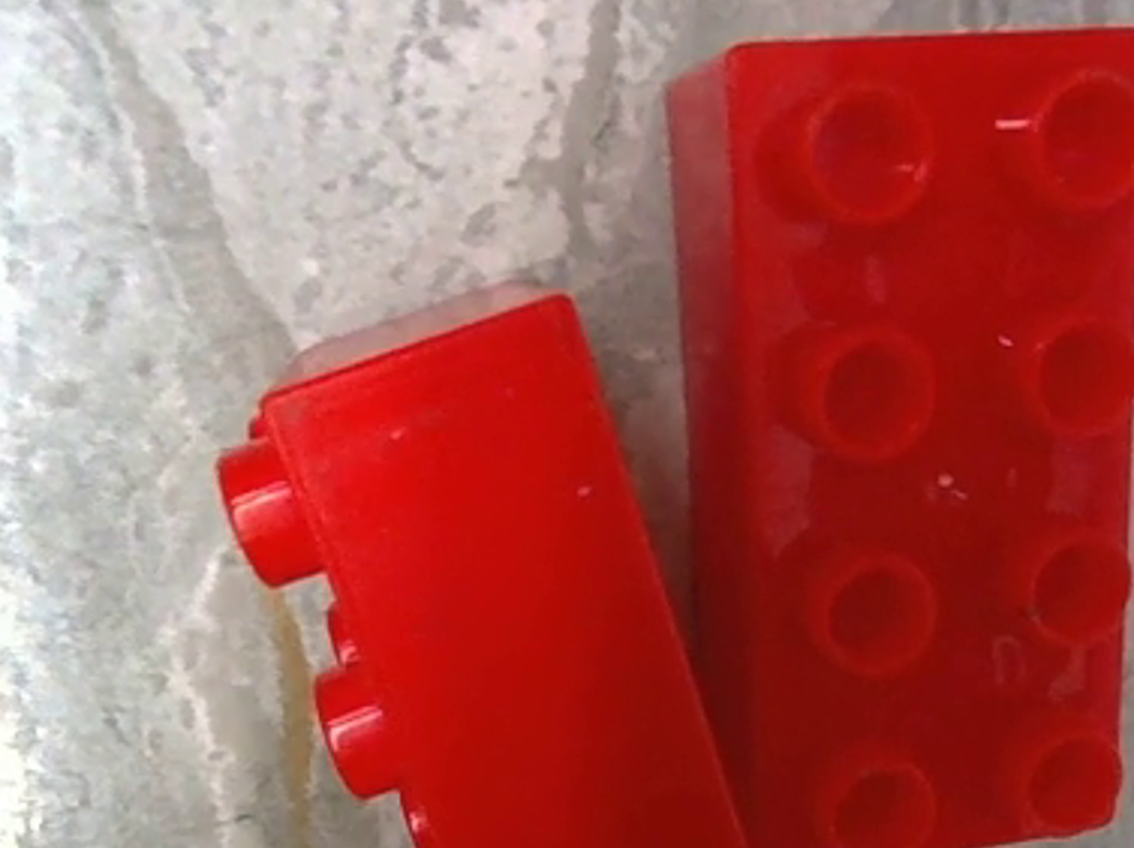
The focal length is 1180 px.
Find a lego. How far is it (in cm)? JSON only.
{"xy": [906, 208], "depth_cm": 7.9}
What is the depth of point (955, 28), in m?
0.099
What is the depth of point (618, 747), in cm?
7.6
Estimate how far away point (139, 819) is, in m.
0.103
